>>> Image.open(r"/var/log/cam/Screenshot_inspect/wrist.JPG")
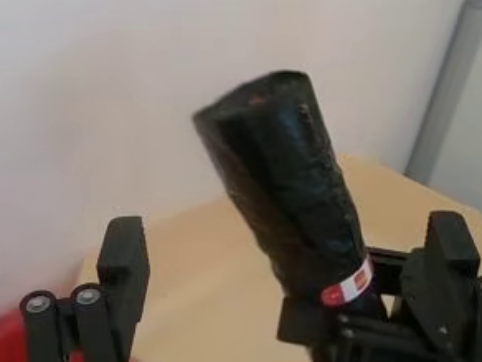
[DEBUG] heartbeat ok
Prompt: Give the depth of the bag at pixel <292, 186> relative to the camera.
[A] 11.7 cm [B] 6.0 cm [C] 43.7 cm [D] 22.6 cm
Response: [D] 22.6 cm

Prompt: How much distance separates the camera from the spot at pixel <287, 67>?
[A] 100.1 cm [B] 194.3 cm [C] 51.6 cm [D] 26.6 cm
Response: [C] 51.6 cm

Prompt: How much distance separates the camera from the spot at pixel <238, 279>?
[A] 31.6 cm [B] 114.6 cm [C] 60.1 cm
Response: [C] 60.1 cm

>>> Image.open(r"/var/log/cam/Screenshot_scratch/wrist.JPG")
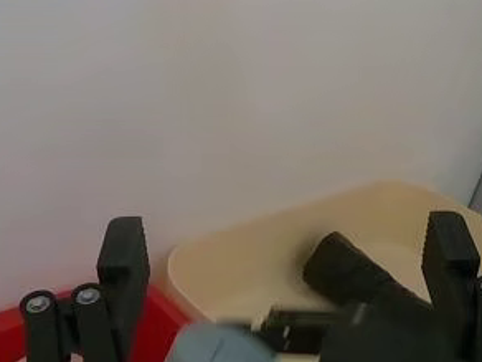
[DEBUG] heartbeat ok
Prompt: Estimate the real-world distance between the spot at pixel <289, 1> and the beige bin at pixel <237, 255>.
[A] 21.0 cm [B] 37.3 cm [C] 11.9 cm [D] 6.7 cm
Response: [A] 21.0 cm

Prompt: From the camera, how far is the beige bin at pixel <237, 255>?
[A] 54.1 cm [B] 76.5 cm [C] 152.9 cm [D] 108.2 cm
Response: [A] 54.1 cm

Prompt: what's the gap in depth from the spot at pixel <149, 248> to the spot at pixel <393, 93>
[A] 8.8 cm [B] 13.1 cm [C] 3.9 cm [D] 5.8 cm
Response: [B] 13.1 cm

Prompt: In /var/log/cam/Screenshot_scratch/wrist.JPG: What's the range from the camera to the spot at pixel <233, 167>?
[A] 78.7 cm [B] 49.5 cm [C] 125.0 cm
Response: [B] 49.5 cm

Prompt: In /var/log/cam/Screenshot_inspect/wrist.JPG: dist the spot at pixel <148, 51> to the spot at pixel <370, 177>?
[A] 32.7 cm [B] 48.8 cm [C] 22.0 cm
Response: [A] 32.7 cm

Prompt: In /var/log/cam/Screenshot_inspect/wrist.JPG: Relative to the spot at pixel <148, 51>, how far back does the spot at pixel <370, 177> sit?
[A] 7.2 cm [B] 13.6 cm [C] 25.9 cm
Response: [C] 25.9 cm

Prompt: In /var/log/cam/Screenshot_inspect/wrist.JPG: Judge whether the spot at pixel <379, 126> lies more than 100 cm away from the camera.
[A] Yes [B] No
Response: [B] No

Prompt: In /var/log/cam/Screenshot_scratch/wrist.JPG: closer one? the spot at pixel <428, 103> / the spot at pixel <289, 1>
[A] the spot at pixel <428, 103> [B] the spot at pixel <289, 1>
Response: [B] the spot at pixel <289, 1>

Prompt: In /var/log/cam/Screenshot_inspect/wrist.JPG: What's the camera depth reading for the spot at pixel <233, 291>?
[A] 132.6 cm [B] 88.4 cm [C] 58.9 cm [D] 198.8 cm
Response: [C] 58.9 cm

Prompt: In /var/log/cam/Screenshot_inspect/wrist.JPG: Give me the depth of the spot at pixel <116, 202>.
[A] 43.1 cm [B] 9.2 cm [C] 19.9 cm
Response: [A] 43.1 cm

